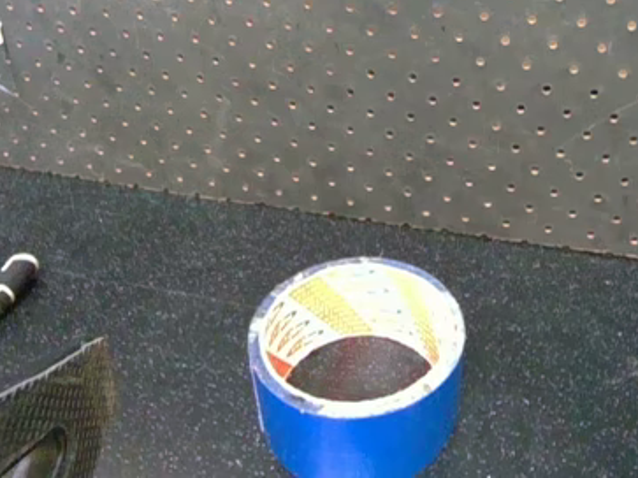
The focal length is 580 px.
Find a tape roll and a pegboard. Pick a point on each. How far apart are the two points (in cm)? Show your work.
Tape roll: pixel (357, 325), depth ≈ 29.6 cm
Pegboard: pixel (600, 58), depth ≈ 31.0 cm
Difference across the image ≈ 19.2 cm
Depth difference = 31.0 − 29.6 = 1.4 cm
Distance = √(difference across the image² + depth difference²) = √(19.2² + 1.4²) = 19.3 cm
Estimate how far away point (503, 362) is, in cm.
28.8
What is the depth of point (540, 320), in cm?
31.2
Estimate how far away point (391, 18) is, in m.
0.331
